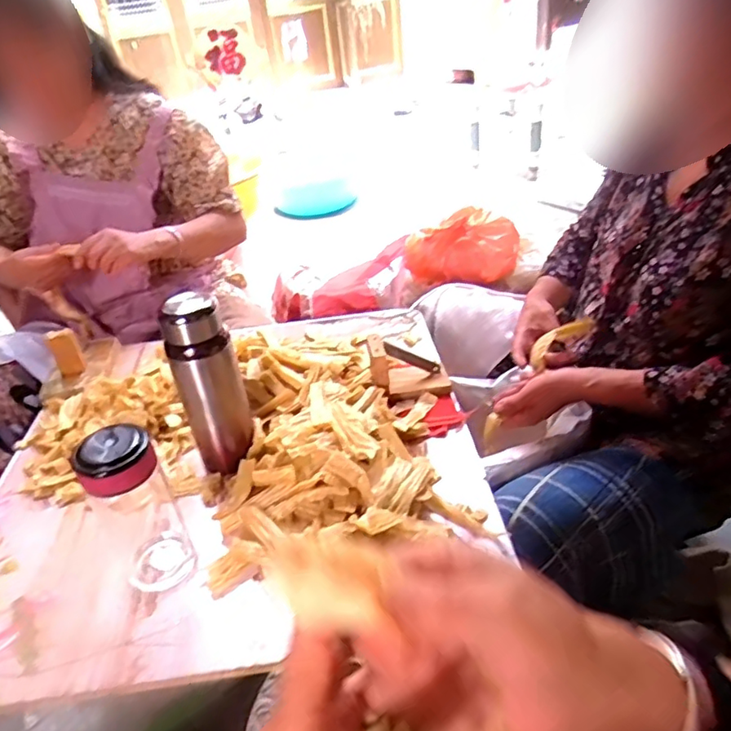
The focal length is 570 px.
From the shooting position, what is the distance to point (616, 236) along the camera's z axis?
2.692 ft

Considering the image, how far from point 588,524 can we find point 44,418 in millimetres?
729

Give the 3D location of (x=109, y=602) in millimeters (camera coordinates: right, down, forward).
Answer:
(-253, 235, 565)

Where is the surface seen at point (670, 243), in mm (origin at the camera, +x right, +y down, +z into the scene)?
(381, -153, 713)

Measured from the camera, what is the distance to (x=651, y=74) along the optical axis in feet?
3.773

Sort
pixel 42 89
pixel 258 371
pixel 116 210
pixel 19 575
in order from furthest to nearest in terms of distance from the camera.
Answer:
pixel 116 210
pixel 42 89
pixel 258 371
pixel 19 575

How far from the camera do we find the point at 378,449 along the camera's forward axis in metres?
0.652

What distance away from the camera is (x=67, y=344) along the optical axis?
850 millimetres

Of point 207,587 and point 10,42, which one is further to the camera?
point 10,42

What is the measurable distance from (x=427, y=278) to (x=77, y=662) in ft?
3.012

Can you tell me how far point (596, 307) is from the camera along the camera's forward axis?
832 mm

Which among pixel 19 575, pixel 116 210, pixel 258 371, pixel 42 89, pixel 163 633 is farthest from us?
pixel 116 210

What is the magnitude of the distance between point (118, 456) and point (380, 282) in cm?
91.0

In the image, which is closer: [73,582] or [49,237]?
[73,582]

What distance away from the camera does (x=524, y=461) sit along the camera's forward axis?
0.738 metres

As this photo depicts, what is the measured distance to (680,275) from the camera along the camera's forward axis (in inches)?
27.64

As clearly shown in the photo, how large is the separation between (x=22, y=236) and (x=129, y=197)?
0.240 m

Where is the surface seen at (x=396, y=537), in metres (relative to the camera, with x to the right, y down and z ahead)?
(0.032, 0.175, 0.582)

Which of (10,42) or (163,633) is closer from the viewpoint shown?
(163,633)

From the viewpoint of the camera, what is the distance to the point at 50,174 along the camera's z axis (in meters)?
1.030

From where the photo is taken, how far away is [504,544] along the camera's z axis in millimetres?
587

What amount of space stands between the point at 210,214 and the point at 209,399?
0.547m

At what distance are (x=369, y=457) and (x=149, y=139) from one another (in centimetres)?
76.6
